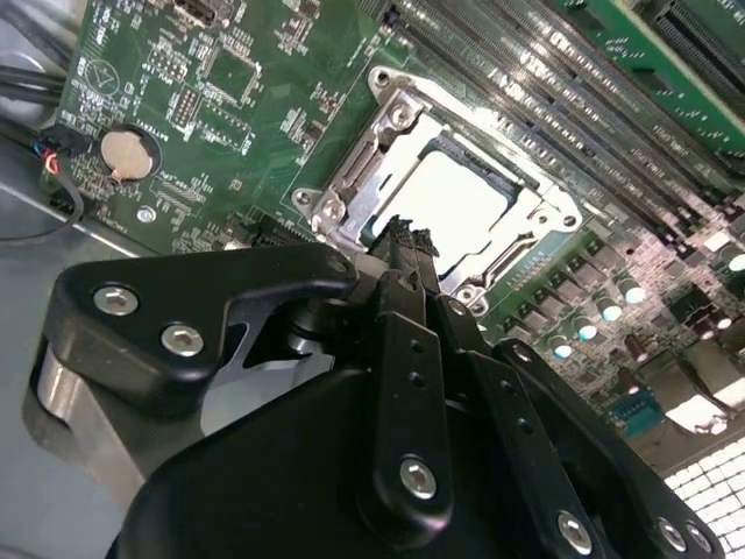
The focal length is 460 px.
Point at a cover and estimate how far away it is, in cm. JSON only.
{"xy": [350, 175], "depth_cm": 17.6}
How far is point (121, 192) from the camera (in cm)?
19.4
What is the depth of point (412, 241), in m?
0.153
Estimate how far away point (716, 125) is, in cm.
14.2
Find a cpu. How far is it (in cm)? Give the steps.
Position in the image: (449, 198)
Edge pixels: (402, 186), (484, 244)
Size in the image = √((484 − 402)² + (244 − 186)²) = 100 px
True size ≈ 4.2 cm
Distance = focal length × true size ÷ size in the image = 460 × 4.2 ÷ 100 = 19.3 cm
